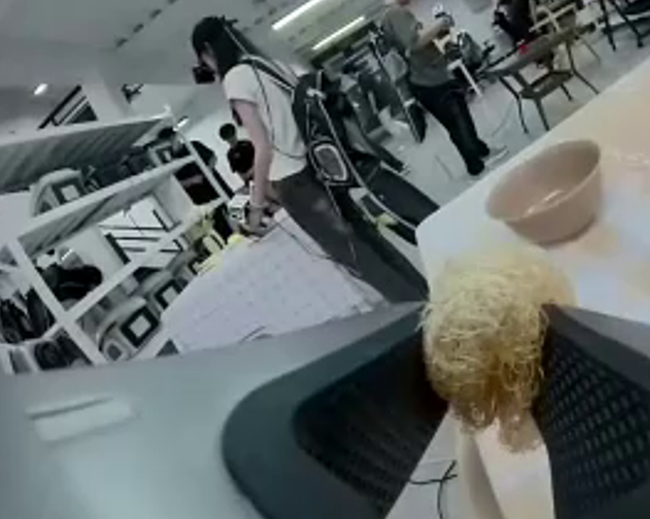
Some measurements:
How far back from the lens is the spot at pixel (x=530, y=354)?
9.5 cm
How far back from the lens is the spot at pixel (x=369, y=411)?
9.0 cm
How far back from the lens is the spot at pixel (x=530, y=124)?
259.1 cm
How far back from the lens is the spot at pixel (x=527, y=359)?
9.6 cm
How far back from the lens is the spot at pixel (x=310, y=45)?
459.4 cm
